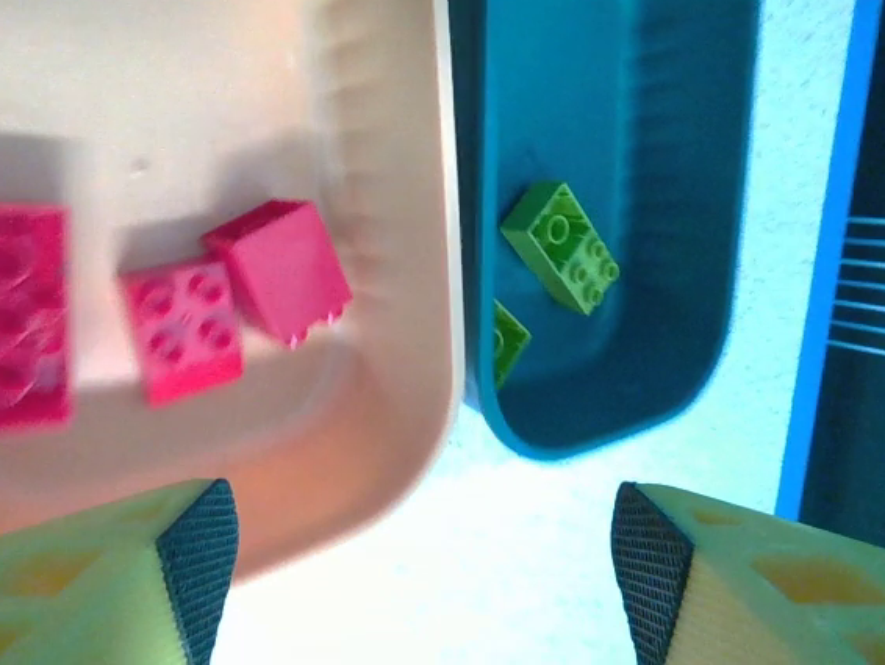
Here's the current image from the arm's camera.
Query: Which horizontal direction in the camera image points from the red lego near 279,254 toward the long green lego near 549,230: right or left?
Result: right
Query: Were the red lego near 279,254 swapped with the long green lego near 549,230, would the red lego near 279,254 move toward the right side of the frame?
Result: yes
